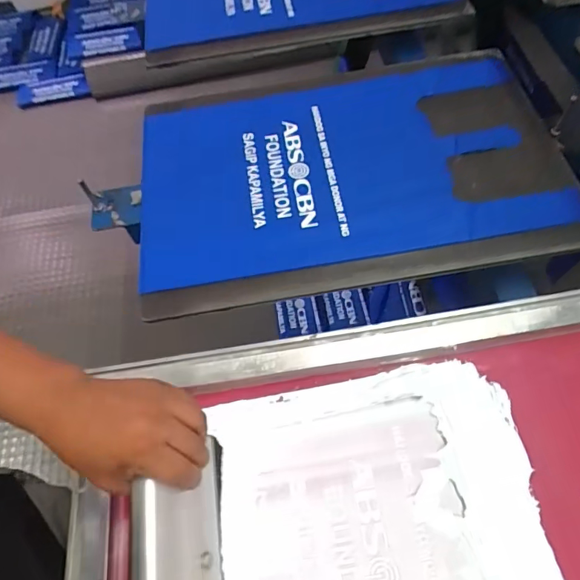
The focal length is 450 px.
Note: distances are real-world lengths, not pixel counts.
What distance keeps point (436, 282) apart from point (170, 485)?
677mm

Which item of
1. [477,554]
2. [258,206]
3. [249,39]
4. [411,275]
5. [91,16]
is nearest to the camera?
[477,554]

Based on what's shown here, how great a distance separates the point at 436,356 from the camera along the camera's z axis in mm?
506

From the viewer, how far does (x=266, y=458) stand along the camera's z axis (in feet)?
1.557

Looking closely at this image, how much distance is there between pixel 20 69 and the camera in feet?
6.999

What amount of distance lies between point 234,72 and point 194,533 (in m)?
1.976

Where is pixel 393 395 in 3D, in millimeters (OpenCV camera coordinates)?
(112, 114, 489)

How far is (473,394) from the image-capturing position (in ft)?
1.592

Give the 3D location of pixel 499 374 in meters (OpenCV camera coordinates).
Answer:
(0.229, 0.092, 0.493)

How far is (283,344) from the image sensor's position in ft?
1.671

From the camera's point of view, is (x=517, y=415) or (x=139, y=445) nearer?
(x=139, y=445)

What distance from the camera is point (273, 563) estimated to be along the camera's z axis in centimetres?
42.8

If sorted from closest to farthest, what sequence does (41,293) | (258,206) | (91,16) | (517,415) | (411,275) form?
(517,415), (411,275), (258,206), (41,293), (91,16)

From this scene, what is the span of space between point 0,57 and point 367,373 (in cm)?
258.8

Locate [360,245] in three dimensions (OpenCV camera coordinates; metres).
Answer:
(0.093, -0.059, 0.596)

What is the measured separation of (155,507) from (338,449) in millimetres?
193

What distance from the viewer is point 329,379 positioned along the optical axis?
0.511 metres

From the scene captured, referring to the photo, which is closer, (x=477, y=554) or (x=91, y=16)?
(x=477, y=554)

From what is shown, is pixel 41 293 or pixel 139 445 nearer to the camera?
pixel 139 445

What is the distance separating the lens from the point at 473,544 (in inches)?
16.58

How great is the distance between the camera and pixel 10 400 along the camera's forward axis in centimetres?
33.7

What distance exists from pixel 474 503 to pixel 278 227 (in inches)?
15.55

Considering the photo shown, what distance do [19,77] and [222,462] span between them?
236.0 cm
